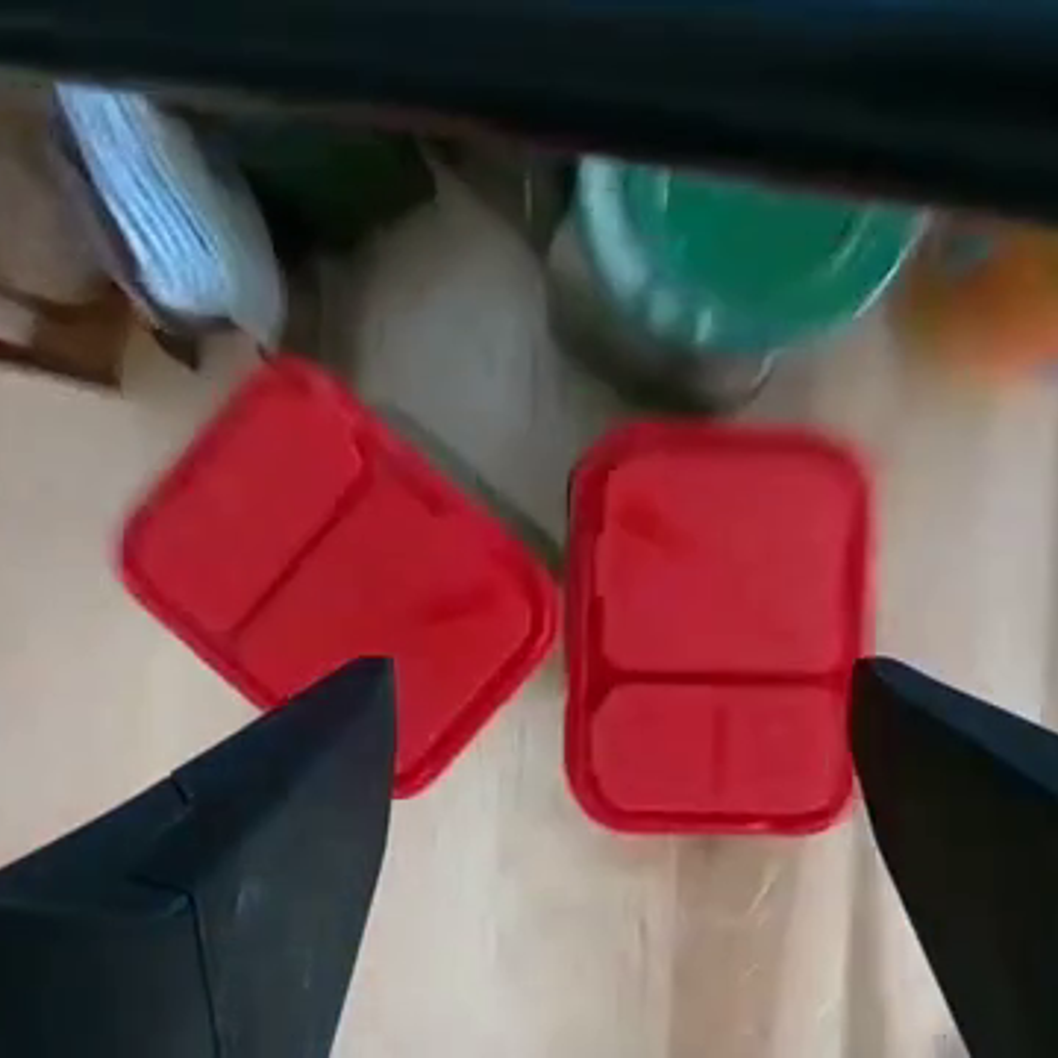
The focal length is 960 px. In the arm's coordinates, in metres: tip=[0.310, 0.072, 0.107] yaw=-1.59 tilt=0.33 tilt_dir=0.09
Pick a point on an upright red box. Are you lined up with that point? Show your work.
Upright red box: at (718, 624)
Spot straight below the gripper: (615, 639)
Gap right in the image ≈ 0.017 m
Gap up in the image ≈ 0.002 m
Image right, in the arm's axes = (cos(yaw), sin(yaw)) = (cos(-1.59), sin(-1.59)) = (-0.019, -1.000)
Image up, in the arm's axes = (-sin(yaw), cos(yaw)) = (1.000, -0.019)
Move = gap right × image right + gap up × image up = 0.017 × (-0.019, -1.000) + 0.002 × (1.000, -0.019) = (0.002, -0.017) m
New position = tip + move = (0.310, 0.072) + (0.002, -0.017) = (0.312, 0.055) m
Length of the move = √(0.002² + (-0.017)²) = 0.017 m
Lined up (within 0.02 m)? 0.017 < 0.02, so yes
